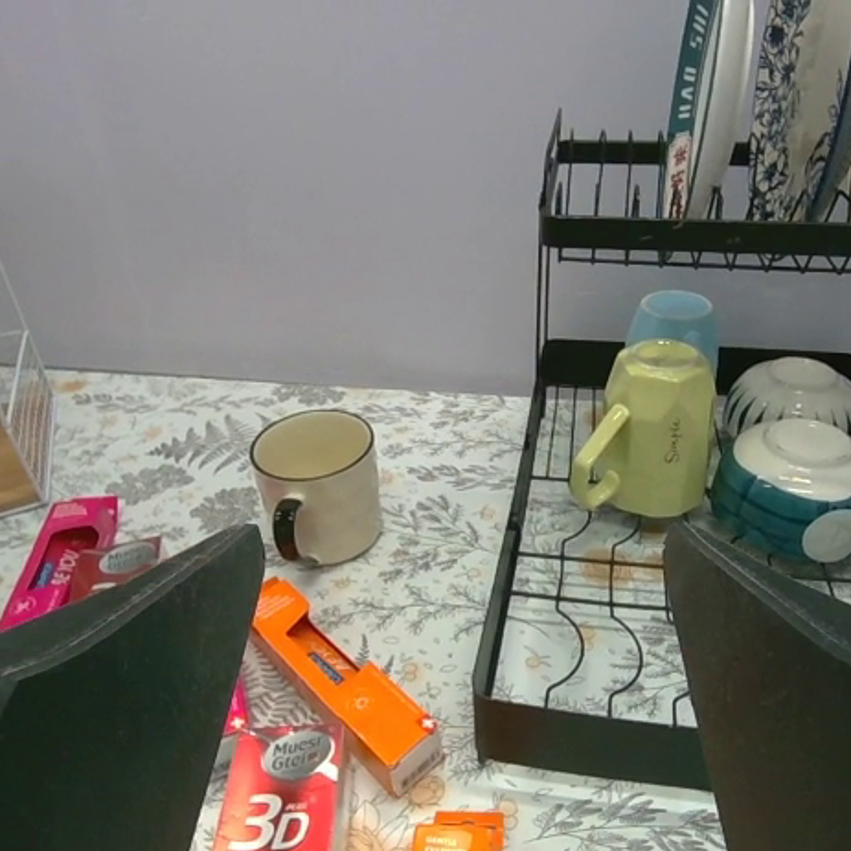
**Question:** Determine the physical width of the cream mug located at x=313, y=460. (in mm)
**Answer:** 82 millimeters.

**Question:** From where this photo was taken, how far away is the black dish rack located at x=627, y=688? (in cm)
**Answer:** 44 centimeters.

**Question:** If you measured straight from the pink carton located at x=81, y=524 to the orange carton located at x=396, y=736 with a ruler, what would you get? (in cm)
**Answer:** 31 centimeters.

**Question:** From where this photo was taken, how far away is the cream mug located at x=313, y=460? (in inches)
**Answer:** 22 inches.

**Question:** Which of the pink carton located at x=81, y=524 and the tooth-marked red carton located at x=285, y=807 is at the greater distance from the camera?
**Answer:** The pink carton.

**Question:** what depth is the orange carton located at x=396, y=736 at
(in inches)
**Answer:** 15 inches.

